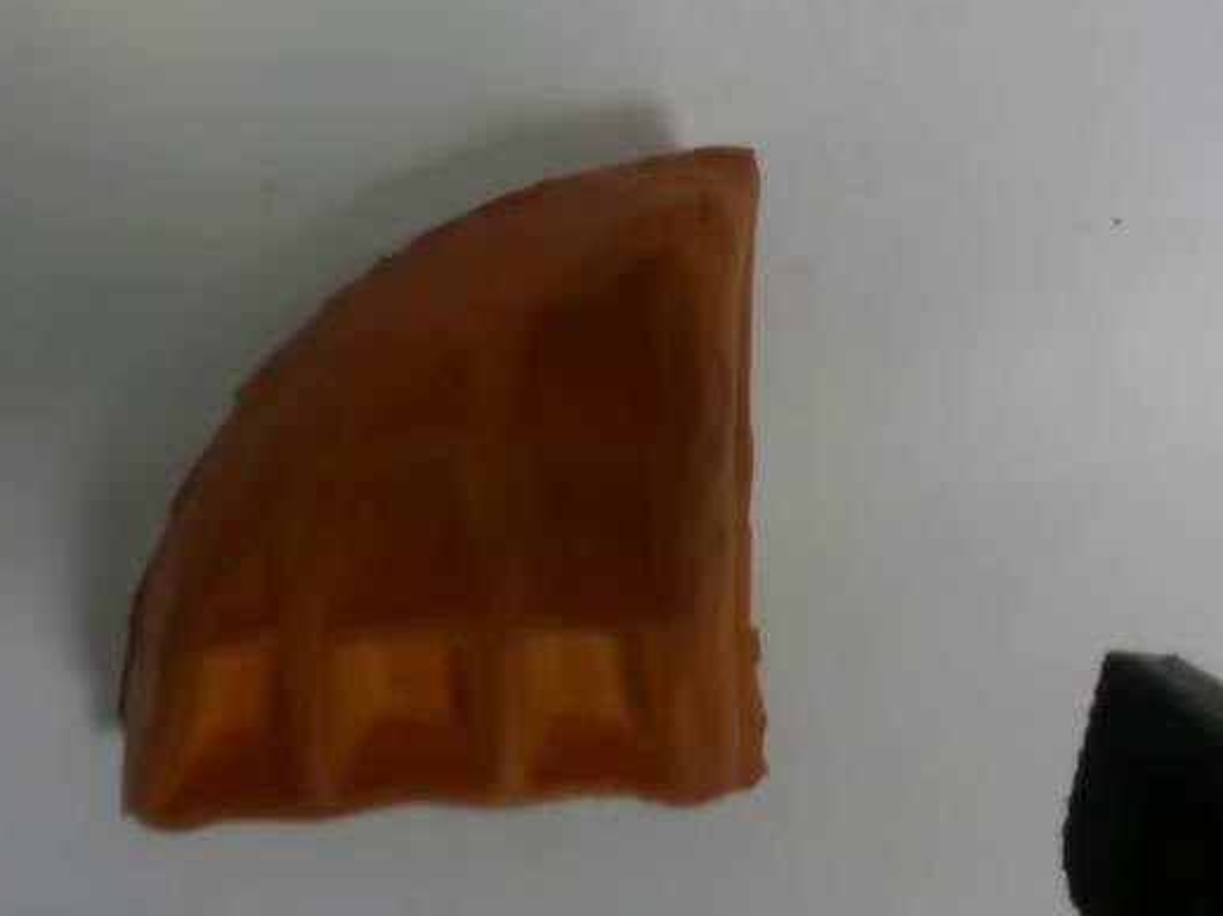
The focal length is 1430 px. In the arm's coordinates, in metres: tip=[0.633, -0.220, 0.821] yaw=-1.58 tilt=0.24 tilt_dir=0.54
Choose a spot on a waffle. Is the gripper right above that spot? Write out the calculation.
Waffle: pixel (468, 525)
Where the gripper would land: (530, 589)
Gap right in the picture: about -0.007 m
Gap up in the picture: about 0.008 m
Picture right, in the arm's axes = (cos(yaw), sin(yaw)) = (cos(-1.58), sin(-1.58)) = (-0.009, -1.000)
Picture up, in the arm's axes = (-sin(yaw), cos(yaw)) = (1.000, -0.009)
Move = gap right * picture right + gap up * picture up = -0.007 * (-0.009, -1.000) + 0.008 * (1.000, -0.009) = (0.008, 0.007) m
Target = tip + move = (0.633, -0.220) + (0.008, 0.007) = (0.641, -0.213) m
Length of the move = sqrt(0.008^2 + 0.007^2) = 0.011 m
Lined up (within 0.02 m)? 0.011 < 0.02, so yes
